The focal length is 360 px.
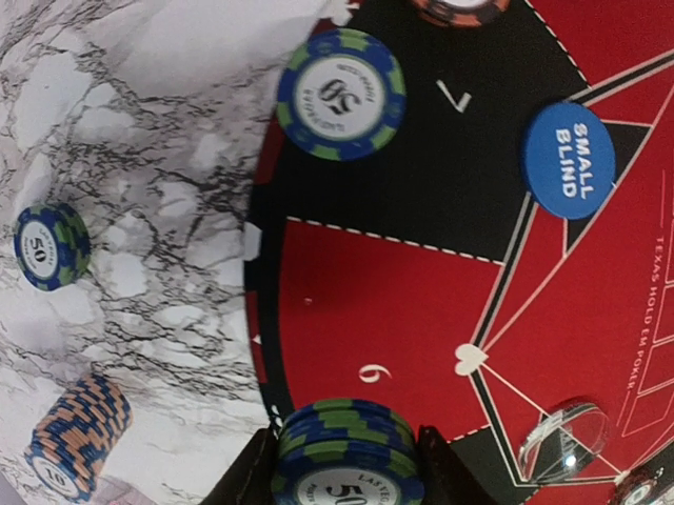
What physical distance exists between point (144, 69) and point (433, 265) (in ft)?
0.470

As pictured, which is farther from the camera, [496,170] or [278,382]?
[278,382]

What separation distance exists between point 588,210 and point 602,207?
1.3 cm

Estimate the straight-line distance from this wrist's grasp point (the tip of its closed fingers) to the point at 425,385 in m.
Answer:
0.069

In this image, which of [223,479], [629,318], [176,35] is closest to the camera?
[223,479]

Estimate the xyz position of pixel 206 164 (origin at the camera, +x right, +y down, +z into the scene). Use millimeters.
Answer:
(-53, -37, 128)

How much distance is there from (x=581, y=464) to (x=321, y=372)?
177mm

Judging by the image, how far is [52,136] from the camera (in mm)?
122

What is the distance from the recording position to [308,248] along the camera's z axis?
0.441 ft

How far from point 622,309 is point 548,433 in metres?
0.078

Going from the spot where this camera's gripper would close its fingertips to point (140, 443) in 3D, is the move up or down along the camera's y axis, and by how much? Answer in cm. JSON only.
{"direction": "down", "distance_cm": 5.7}

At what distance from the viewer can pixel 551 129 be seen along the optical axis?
11.7cm

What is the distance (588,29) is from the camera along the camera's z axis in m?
0.108

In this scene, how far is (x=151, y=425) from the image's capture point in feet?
0.541

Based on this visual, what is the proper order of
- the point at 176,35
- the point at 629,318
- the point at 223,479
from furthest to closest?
the point at 629,318, the point at 176,35, the point at 223,479

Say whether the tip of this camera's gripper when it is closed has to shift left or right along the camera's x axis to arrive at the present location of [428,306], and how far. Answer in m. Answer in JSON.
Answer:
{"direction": "right", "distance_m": 0.033}

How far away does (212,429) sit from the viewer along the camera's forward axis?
164 millimetres

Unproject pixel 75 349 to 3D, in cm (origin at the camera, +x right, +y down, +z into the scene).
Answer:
(-14.7, 4.9, 15.2)

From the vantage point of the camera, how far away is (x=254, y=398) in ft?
0.515

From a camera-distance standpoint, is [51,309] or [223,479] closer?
[223,479]

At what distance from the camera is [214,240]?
136 millimetres

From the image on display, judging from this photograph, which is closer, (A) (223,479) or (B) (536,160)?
(A) (223,479)

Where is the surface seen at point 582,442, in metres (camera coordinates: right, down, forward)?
(0.142, 0.108, 0.159)

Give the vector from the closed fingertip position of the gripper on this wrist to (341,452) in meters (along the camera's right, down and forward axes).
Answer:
(-0.001, -0.009, -0.020)

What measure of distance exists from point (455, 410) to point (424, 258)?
0.263 ft

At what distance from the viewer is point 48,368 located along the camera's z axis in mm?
157

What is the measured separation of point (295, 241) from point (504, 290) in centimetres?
8.9
